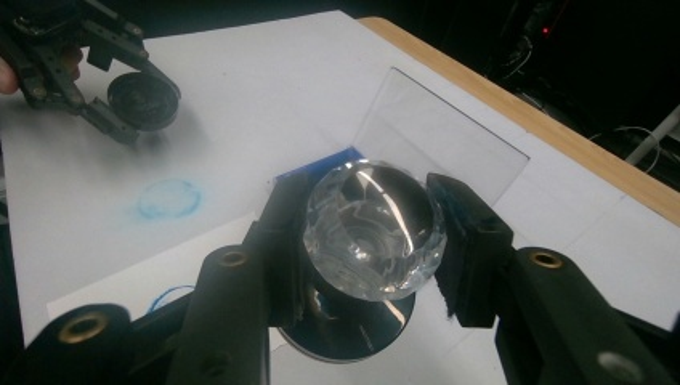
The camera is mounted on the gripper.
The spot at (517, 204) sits 332mm from the camera.
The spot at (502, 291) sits 75mm from the camera.
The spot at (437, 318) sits 244mm from the camera.
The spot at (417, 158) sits 293mm from the camera.
